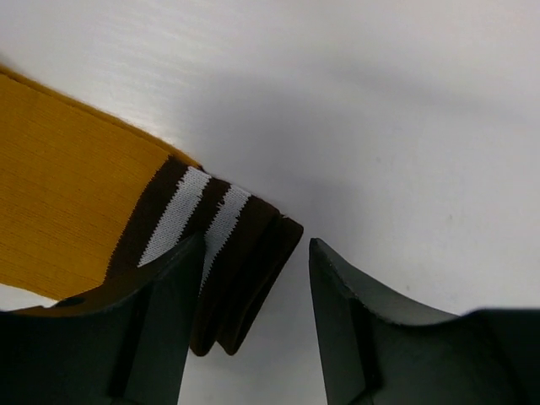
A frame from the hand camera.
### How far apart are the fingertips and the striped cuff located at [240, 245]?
7 millimeters from the fingertips.

